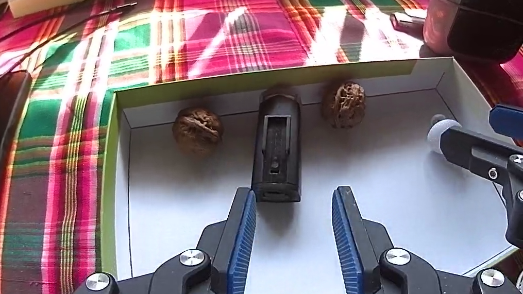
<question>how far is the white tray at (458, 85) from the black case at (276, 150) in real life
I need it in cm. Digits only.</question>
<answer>15.0</answer>
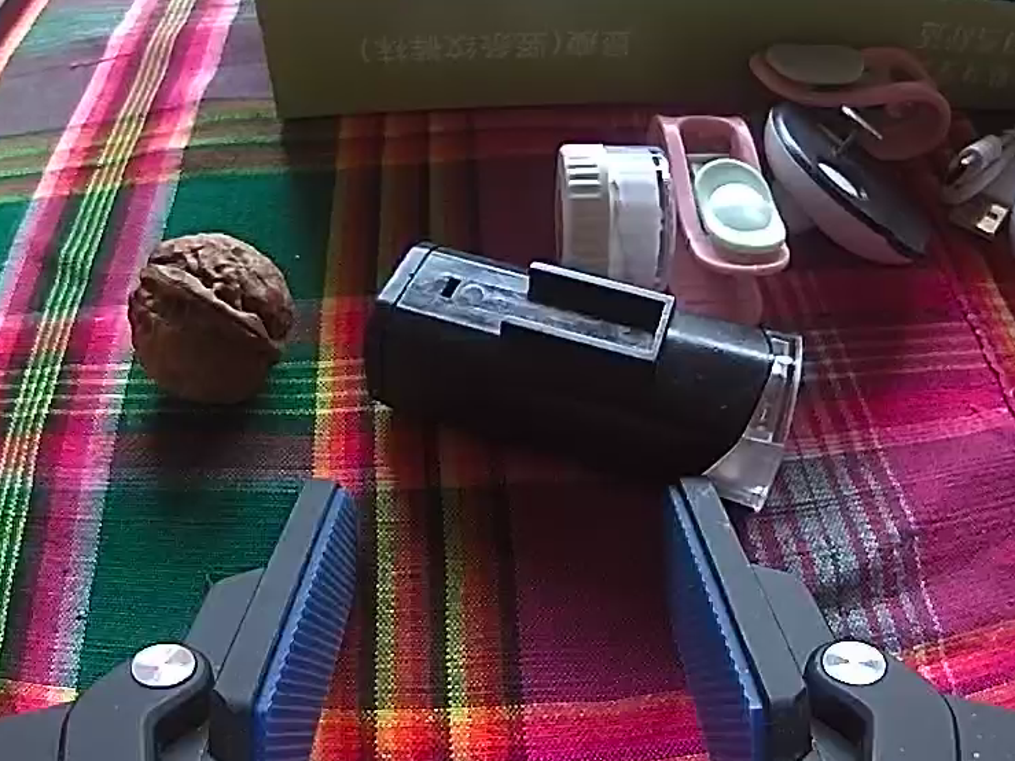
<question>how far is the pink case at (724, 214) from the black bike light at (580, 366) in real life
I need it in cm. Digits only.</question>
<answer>4.0</answer>
